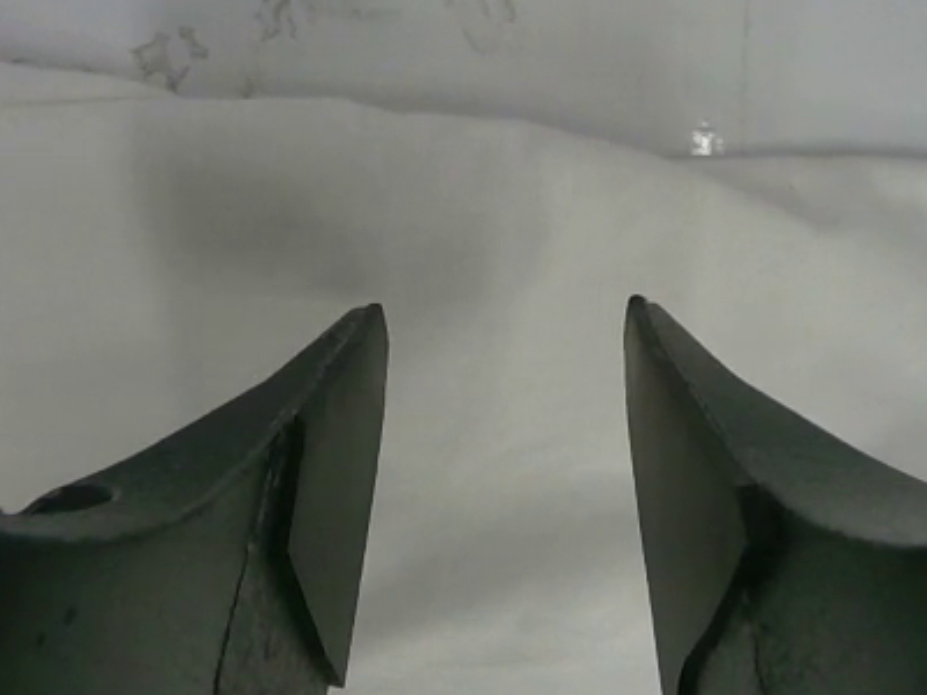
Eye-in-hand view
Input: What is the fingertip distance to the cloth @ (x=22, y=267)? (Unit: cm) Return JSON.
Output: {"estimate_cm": 8.3}
